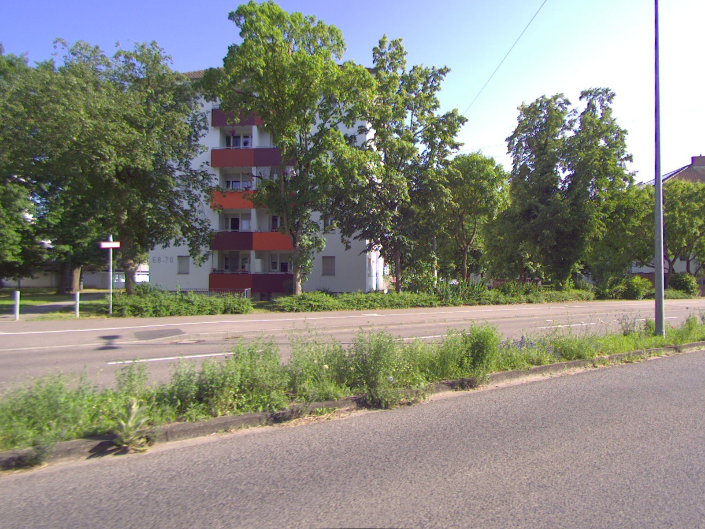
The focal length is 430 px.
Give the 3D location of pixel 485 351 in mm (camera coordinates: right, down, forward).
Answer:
(1844, 1152, 5941)

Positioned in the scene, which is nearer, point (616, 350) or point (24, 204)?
point (616, 350)

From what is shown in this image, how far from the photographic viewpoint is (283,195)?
19.5 m

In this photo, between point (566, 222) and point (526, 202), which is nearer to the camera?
point (566, 222)

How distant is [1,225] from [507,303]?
43.4m

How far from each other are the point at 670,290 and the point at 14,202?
5699cm

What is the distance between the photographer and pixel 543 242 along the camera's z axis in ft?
96.4

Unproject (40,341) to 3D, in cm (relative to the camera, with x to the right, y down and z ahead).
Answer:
(-717, 171, 1019)

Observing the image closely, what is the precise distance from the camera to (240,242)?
2884 centimetres

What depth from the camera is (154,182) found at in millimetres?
18127

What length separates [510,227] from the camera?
90.8 ft

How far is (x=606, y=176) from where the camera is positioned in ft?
84.2

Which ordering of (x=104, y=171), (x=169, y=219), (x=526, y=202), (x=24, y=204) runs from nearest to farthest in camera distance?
(x=104, y=171) < (x=169, y=219) < (x=526, y=202) < (x=24, y=204)

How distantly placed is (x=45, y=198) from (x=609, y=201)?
166 feet

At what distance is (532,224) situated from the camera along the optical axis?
89.9 feet

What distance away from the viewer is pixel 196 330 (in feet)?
38.6

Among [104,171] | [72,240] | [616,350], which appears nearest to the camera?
[616,350]

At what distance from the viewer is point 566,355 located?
720 cm

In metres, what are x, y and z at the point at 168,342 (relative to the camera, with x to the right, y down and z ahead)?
(-4.30, 1.75, 10.24)

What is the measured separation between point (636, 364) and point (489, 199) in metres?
16.2

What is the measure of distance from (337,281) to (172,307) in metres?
13.4

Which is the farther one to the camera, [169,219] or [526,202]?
[526,202]

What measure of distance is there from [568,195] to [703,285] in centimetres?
2406
